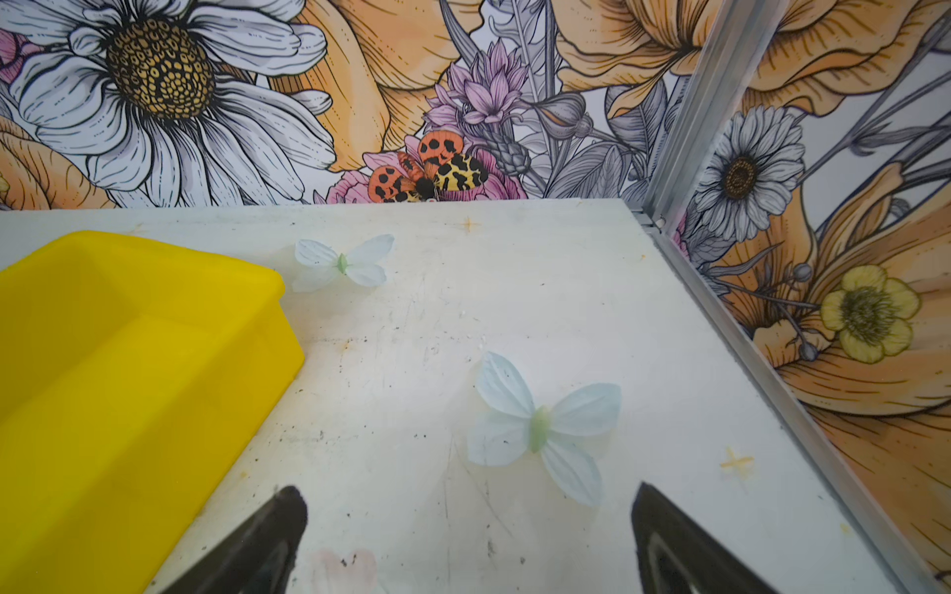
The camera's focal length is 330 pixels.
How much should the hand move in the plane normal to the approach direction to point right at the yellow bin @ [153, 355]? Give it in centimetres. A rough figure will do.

The alignment correction needed for the yellow bin @ [153, 355] in the gripper frame is 24 cm to the left and 6 cm down.

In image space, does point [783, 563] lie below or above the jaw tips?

In the photo, point [783, 563] is below the jaw tips.

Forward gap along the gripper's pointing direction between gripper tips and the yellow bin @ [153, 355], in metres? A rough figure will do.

The yellow bin @ [153, 355] is 0.16 m ahead.

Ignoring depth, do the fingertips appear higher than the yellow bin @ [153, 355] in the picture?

No.

